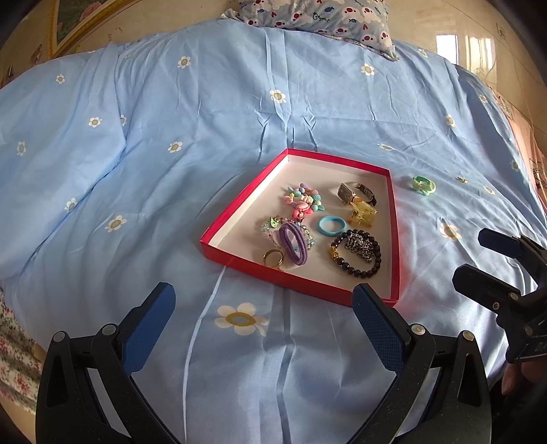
### Find the distance between the point at <359, 356> and the camera.
A) 97 millimeters
B) 143 millimeters
B) 143 millimeters

### What's the camera depth reading for the point at <360, 343>?
A) 153 millimeters
B) 328 millimeters
A) 153 millimeters

### In the actual world, the point at <418, 208> is how far from the point at <242, 363>?
A) 354 millimeters
B) 563 millimeters
C) 894 millimeters
D) 223 millimeters
A) 354 millimeters

### is the point at <343, 74> nearer to camera compared to the point at <418, 208>
A) Yes
B) No
B) No

### checking depth order, the point at <104, 267> or the point at <242, 363> nearer the camera?
A) the point at <242, 363>
B) the point at <104, 267>
A) the point at <242, 363>

